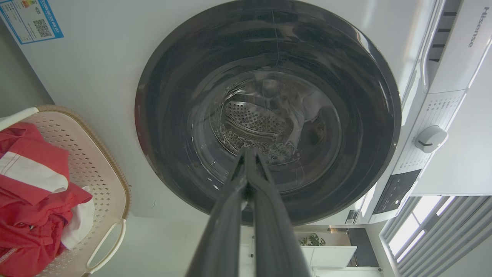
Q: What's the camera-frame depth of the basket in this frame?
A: 33.6 cm.
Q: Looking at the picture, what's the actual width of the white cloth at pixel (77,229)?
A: 4.4 cm.
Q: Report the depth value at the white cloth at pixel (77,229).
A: 39.4 cm.
